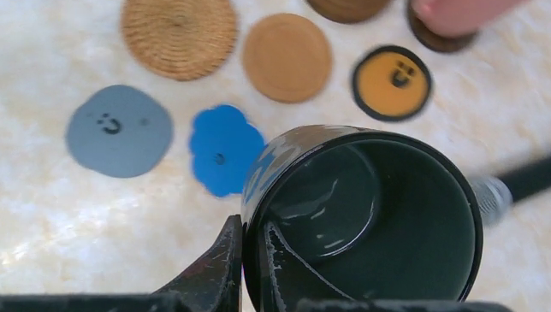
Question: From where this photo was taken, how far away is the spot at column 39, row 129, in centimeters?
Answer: 31.5

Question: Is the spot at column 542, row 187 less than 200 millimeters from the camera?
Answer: nope

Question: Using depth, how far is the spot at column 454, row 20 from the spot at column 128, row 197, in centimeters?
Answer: 34.8

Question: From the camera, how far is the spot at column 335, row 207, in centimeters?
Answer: 19.5

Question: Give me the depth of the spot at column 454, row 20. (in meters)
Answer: 0.366

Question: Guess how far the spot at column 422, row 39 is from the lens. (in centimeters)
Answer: 40.3

